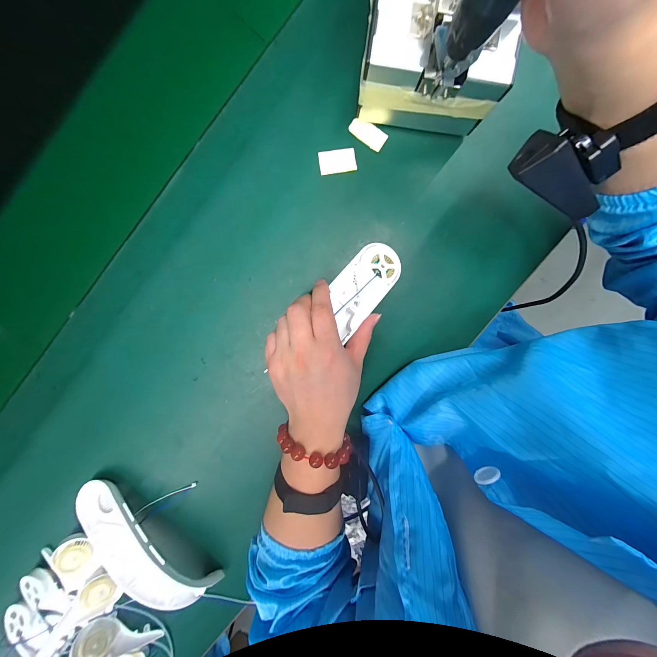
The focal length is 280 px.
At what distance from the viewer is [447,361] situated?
0.30 meters

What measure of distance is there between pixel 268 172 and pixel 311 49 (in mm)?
134

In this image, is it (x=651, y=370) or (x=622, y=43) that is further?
(x=651, y=370)

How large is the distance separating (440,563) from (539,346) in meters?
0.18

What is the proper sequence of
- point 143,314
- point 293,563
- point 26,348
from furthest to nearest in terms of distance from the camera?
1. point 26,348
2. point 143,314
3. point 293,563

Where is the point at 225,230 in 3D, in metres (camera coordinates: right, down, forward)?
(-0.116, -0.111, 0.316)

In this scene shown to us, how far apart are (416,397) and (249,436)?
0.21 metres

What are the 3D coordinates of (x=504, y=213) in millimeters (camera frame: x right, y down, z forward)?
(204, -133, 322)

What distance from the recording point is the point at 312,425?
10.48 inches

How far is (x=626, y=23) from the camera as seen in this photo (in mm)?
133

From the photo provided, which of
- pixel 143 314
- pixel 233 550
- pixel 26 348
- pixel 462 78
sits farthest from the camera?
pixel 26 348

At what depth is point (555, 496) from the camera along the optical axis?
0.18m

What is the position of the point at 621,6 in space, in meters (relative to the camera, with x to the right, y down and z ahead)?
(0.133, -0.146, 0.126)

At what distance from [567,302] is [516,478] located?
1173mm

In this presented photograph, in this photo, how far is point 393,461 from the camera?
0.25 m

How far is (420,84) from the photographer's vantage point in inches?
9.72

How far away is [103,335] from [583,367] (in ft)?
1.54

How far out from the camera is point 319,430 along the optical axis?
266 millimetres

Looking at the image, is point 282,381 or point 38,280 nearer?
point 282,381

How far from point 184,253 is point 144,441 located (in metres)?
0.24

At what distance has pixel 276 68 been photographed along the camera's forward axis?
297mm

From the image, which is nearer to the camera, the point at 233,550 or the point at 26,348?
the point at 233,550

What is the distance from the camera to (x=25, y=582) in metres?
0.34
